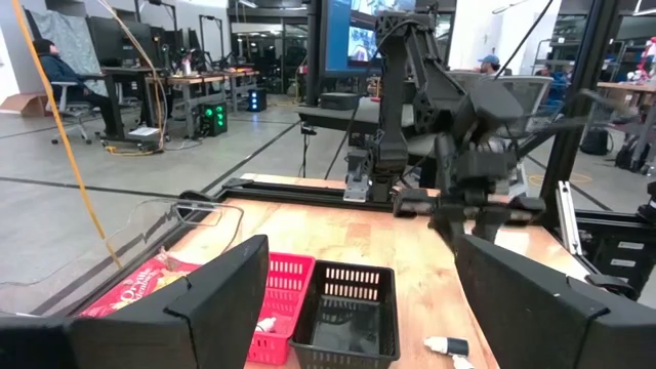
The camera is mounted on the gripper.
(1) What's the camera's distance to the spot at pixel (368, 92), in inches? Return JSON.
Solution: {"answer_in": 50.4}
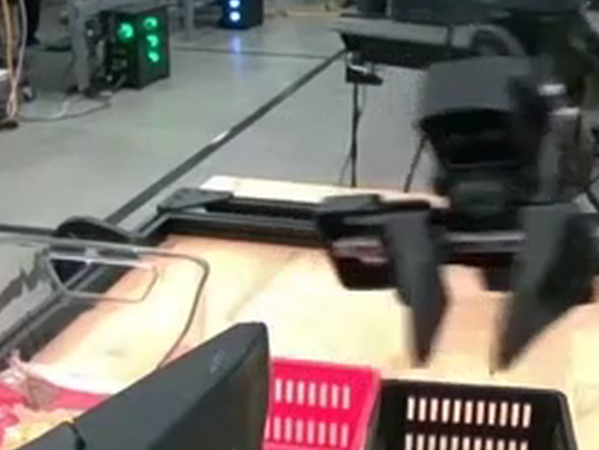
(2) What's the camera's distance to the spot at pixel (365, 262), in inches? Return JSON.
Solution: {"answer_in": 17.0}
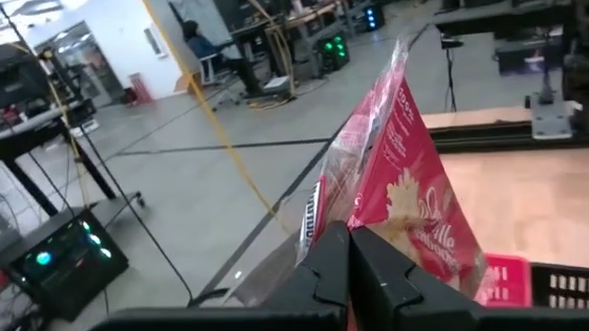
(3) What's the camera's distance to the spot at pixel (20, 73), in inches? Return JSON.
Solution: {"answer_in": 86.4}
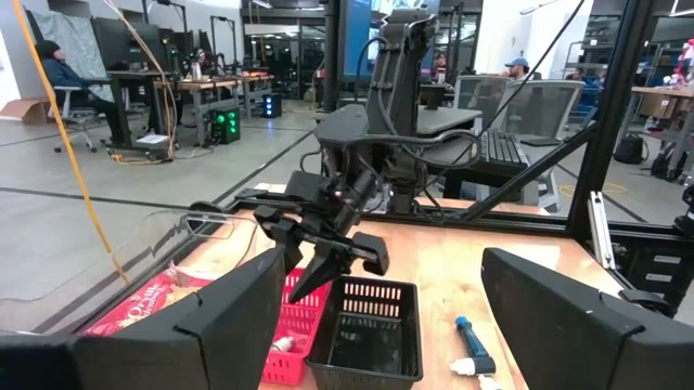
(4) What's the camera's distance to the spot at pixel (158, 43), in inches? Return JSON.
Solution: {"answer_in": 143.4}
